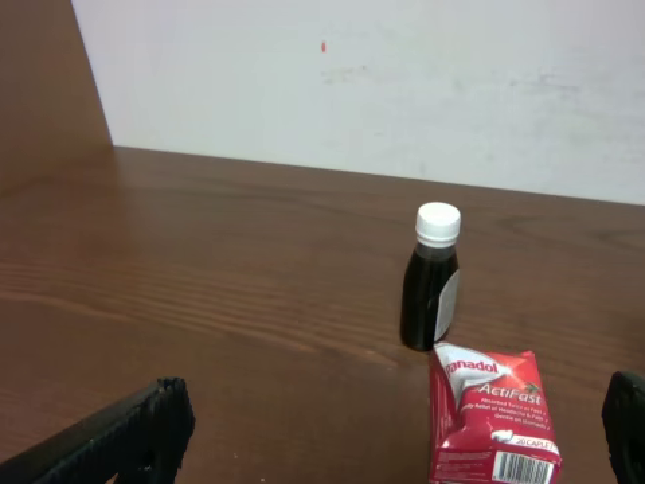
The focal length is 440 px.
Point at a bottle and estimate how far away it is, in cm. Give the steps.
Position in the image: (430, 284)
Edge pixels: (406, 272), (457, 280)
Apparent size = sqrt((457 - 406)^2 + (280 - 272)^2) = 52 px
True size ≈ 3.7 cm
Depth = focal length * true size / apparent size = 440 * 3.7 / 52 = 31.3 cm
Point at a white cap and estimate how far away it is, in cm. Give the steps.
Position in the image: (440, 217)
Edge pixels: (438, 202), (438, 246)
Apparent size = 246 - 202 = 44 px
True size ≈ 3.1 cm
Depth = focal length * true size / apparent size = 440 * 3.1 / 44 = 31.0 cm
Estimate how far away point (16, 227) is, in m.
0.47
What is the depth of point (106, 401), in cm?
28.9
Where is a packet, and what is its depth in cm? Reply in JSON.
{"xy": [493, 434], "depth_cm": 23.8}
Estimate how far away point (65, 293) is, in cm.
38.2
